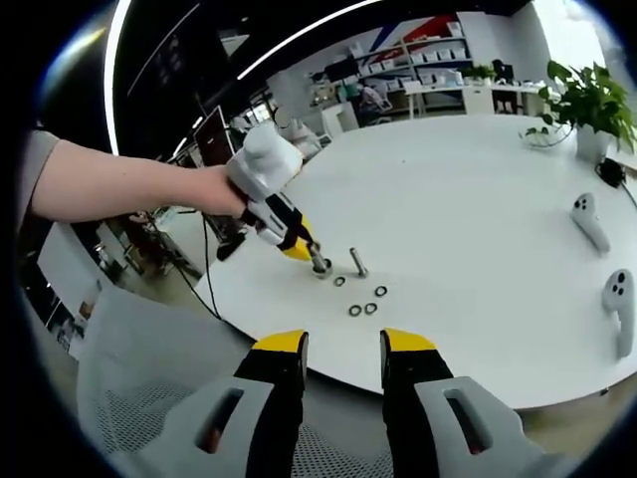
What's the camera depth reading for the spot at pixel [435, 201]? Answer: 405 mm
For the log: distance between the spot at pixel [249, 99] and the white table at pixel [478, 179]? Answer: 5562 mm
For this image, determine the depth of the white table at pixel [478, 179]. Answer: 401 mm
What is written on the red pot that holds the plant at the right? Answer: The pot holding the plant at the right is white, not red, and no writing is visible on it.
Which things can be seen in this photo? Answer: In view are a white table, small metal rings, metal cylindrical pieces, two white handheld controllers, a potted plant, a person's arm, grippers with yellow tips, and shelves in the background.
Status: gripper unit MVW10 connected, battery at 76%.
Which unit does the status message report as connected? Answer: MVW10
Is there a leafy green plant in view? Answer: Yes, there is.
